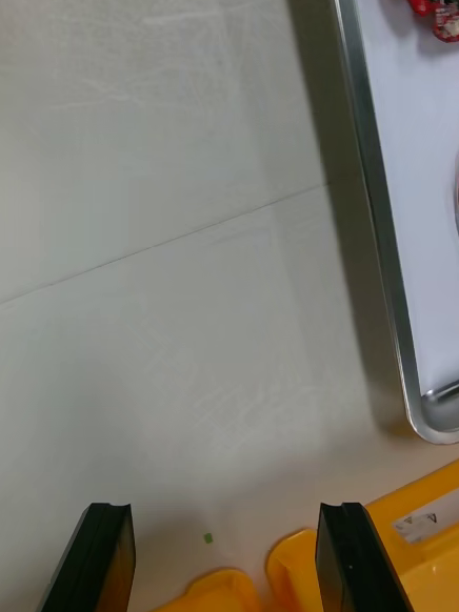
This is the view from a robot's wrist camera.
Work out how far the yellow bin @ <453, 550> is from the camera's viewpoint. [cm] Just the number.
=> 23.5
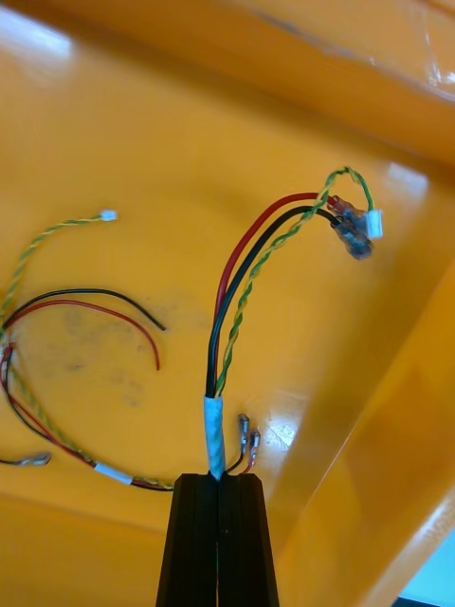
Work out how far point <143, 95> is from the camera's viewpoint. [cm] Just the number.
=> 15.2
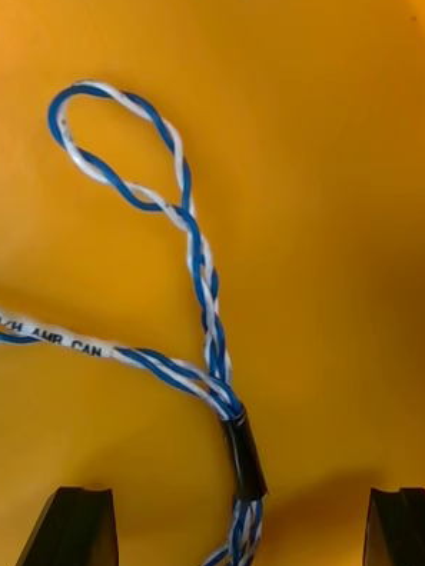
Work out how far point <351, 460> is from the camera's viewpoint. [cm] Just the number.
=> 10.9
